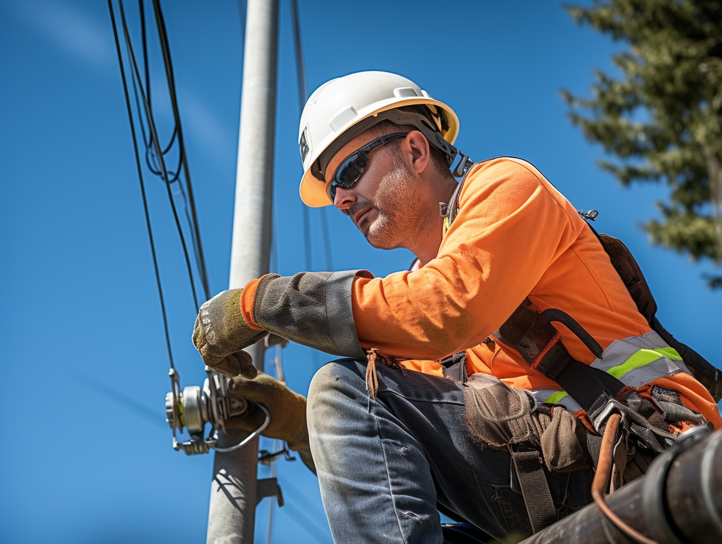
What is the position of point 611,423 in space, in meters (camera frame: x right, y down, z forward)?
(0.63, 0.38, 1.64)

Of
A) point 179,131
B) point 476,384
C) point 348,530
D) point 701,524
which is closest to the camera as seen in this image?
point 701,524

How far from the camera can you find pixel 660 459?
939mm

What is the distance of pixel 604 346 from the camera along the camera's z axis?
6.31ft

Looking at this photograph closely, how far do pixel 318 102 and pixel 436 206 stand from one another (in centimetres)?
74

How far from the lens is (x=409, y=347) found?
69.9 inches

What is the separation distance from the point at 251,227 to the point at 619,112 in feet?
48.2

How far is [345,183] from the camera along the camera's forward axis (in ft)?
8.42

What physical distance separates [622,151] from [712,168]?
9.57 ft

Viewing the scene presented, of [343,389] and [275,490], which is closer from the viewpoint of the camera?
[343,389]

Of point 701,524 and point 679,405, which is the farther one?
point 679,405

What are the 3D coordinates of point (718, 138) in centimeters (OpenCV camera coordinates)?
(681, -254, 1253)

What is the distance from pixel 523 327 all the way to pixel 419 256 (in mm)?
725

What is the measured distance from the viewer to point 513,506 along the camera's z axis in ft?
5.83

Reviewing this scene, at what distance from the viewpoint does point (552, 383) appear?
1993mm

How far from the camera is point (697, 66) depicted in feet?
44.4

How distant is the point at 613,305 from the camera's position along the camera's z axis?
78.1 inches

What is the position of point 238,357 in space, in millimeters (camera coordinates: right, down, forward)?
(-416, 291, 2227)

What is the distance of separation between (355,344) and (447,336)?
248mm

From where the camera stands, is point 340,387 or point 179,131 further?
point 179,131

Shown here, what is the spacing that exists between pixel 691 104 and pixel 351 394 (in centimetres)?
1449

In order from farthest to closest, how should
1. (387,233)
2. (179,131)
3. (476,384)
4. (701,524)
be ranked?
(179,131), (387,233), (476,384), (701,524)

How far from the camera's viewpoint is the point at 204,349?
204 cm
